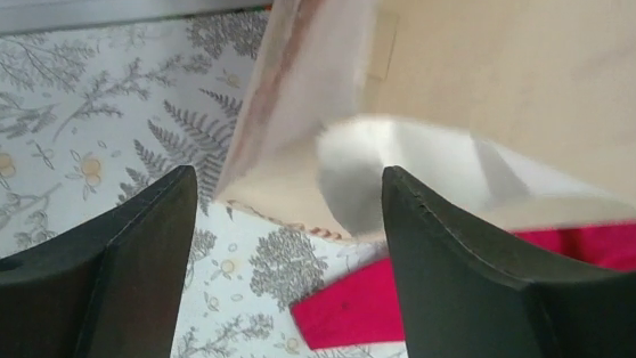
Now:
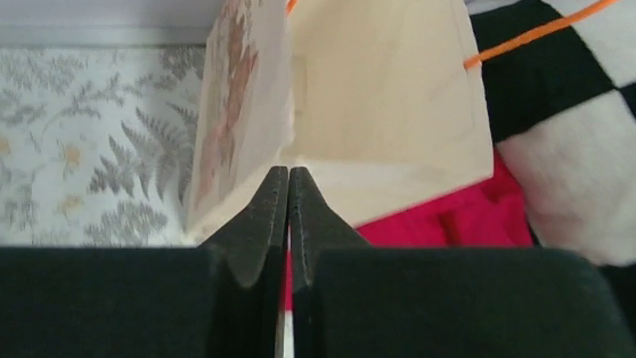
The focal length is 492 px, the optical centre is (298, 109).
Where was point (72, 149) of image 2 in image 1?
[91, 161]
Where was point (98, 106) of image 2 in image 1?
[117, 102]
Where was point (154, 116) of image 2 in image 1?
[187, 109]
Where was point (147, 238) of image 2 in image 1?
[193, 265]
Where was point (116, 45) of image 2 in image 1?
[133, 20]
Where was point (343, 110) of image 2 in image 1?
[438, 97]
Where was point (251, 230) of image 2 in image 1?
on the gripper
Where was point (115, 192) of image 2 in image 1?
hidden
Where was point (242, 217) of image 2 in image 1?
on the gripper
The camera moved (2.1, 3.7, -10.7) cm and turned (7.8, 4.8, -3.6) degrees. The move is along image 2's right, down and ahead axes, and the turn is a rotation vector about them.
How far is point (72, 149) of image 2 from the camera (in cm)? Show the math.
In image 1: (91, 161)
Lens distortion: small
Without the rotation = (91, 161) rotated by (-7.8, -4.8, 3.6) degrees = (30, 218)
Shift in y = 218 - 149 = 69 px
Pixels from centre = 218 - 109 = 109 px
Depth = (focal length * move down - pixels from centre * move ahead) / shift = (492 * 3.7 - 109 * (-10.7)) / 69 = (1820.4 - (-1166.3)) / 69 = 2986.7 / 69 = 43.3 cm
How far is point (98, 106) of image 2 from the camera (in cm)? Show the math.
In image 1: (117, 102)
Lens distortion: small
Without the rotation = (117, 102) rotated by (-7.8, -4.8, 3.6) degrees = (66, 157)
Shift in y = 157 - 106 = 51 px
Pixels from centre = 157 - 109 = 48 px
Depth = (focal length * move down - pixels from centre * move ahead) / shift = (492 * 3.7 - 48 * (-10.7)) / 51 = (1820.4 - (-513.6)) / 51 = 2334 / 51 = 45.8 cm
